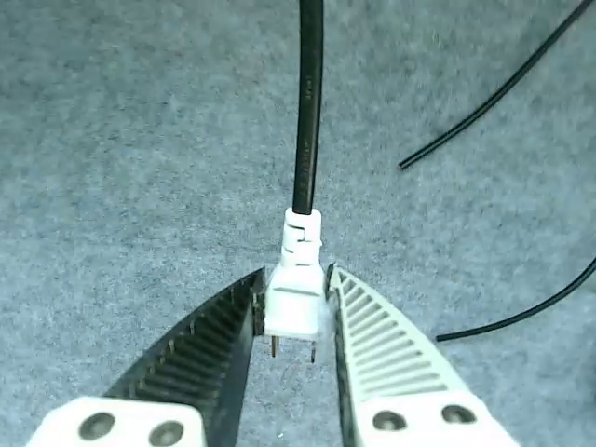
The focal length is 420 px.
Of point x=32, y=47 and the plug seen at x=295, y=302, the one farther from the camera is point x=32, y=47.
Point x=240, y=200 lies at a distance from the plug seen at x=295, y=302 of about 5 inches.
Point x=155, y=304 is at a depth of 10 inches.
The 3D distance between point x=155, y=304 and point x=32, y=47 comes to 6 inches.
Judging by eye, point x=240, y=200 is 9 inches from the camera.
The distance between the camera and point x=469, y=188 comes out to 9 inches.
